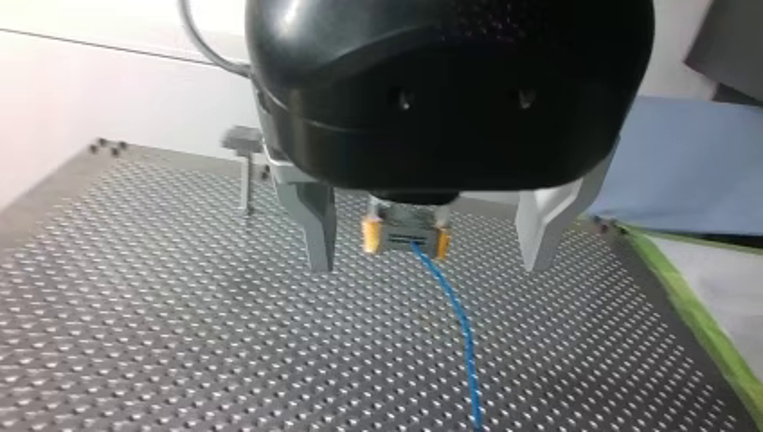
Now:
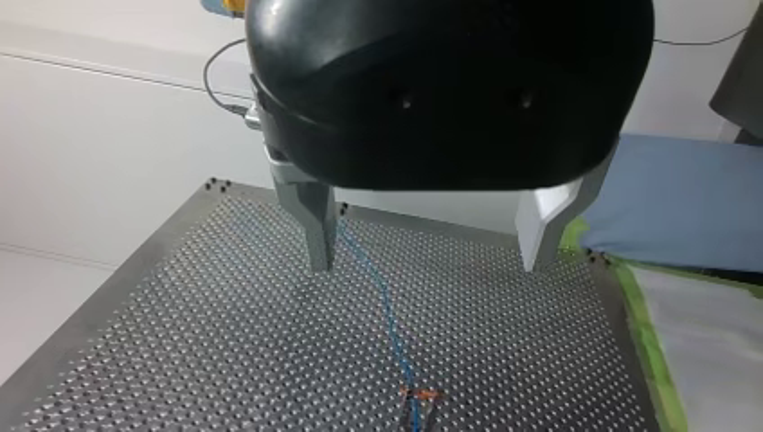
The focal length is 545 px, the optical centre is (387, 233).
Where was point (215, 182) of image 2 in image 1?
[103, 144]
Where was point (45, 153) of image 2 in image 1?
out of view
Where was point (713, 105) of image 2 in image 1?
[689, 62]
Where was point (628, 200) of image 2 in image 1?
[626, 163]
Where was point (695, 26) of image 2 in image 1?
out of view
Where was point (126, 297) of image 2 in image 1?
out of view
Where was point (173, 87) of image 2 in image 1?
[56, 42]
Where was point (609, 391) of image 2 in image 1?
[687, 396]
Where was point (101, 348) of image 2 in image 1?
out of view
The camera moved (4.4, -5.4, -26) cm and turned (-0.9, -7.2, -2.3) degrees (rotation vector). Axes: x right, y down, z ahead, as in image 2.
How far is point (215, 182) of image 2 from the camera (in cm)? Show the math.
In image 1: (103, 144)
Lens distortion: small
Corrected for the turn = (103, 144) rotated by (0.9, 7.2, 2.3) degrees = (188, 131)
Disparity in y = 131 − 182 = -51 px
Pixels from centre = 131 − 233 = -102 px
Depth = (focal length × move down − pixels from centre × move ahead) ÷ disparity = (545 × (-5.4) − (-102) × (-26)) ÷ (-51) = (-2943 − 2652) ÷ (-51) = -5595 ÷ (-51) = 109.7 cm
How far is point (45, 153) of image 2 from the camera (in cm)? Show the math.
In image 1: out of view, so can't triangulate
Depth ≈ 168.8 cm
